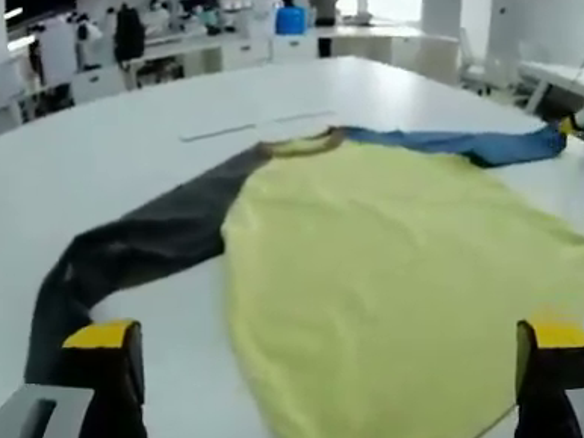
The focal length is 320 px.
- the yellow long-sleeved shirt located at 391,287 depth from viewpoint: 23.8 centimeters
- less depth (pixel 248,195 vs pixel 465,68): pixel 248,195
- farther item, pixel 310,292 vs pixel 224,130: pixel 224,130
